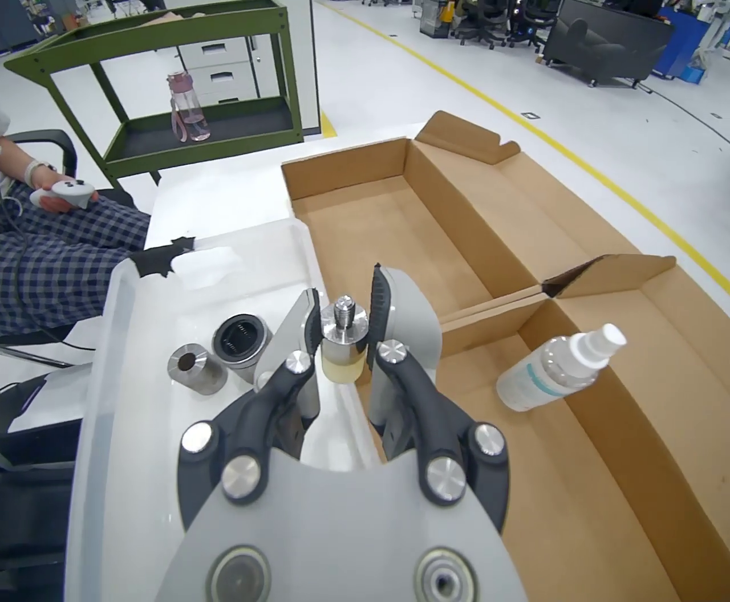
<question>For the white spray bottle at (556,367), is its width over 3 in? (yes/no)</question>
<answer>no</answer>
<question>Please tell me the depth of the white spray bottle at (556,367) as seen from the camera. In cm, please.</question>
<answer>18.6 cm</answer>
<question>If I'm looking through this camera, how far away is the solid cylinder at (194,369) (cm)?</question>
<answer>25.3 cm</answer>
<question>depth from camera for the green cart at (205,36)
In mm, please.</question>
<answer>652 mm</answer>
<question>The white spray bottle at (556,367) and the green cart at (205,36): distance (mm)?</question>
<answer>996 mm</answer>
